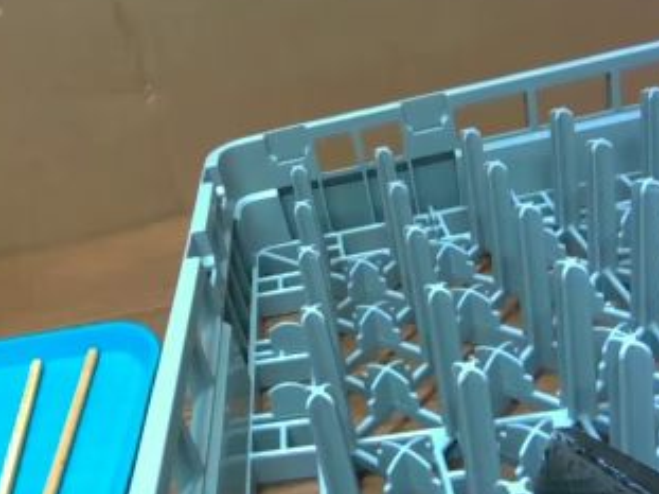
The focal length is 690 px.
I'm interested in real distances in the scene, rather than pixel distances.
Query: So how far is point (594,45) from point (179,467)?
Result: 482 mm
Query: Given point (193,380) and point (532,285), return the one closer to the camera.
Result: point (193,380)
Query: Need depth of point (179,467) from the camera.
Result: 240 mm
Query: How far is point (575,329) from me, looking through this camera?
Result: 298 mm
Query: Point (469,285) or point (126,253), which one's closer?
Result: point (469,285)
